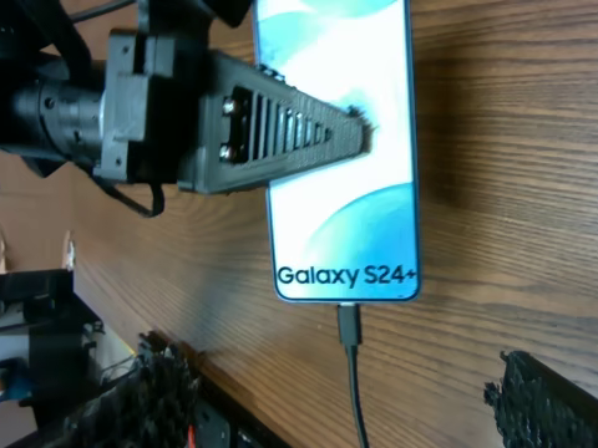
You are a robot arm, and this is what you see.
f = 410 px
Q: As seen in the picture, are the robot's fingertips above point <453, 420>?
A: Yes.
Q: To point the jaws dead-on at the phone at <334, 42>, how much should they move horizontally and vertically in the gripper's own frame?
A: Go 0.01m left and 0.07m up.
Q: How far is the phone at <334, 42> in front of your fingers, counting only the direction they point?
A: 0.13m along the approach axis.
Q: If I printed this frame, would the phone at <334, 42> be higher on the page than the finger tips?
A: Yes.
